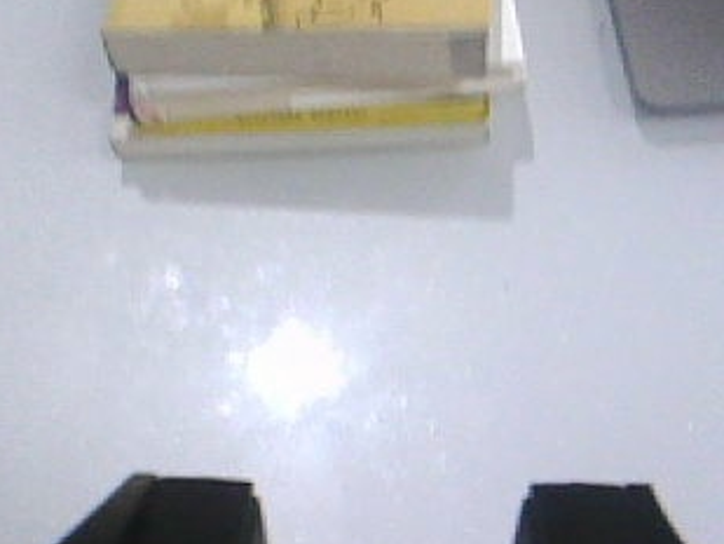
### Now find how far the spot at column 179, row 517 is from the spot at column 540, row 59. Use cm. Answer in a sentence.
Going straight from the spot at column 540, row 59 to the spot at column 179, row 517 covers 43.9 cm.

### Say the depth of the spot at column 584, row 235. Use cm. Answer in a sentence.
The depth of the spot at column 584, row 235 is 46.8 cm.

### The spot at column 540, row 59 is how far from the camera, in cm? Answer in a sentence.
The distance from the camera to the spot at column 540, row 59 is 51.7 cm.

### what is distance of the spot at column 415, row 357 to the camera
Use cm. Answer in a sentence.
In camera coordinates, the spot at column 415, row 357 has a depth of 44.1 cm.

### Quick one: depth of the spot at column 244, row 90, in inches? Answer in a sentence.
Seen from the camera, the spot at column 244, row 90 lies at a depth of 18.3 in.

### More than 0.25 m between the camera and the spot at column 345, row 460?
yep

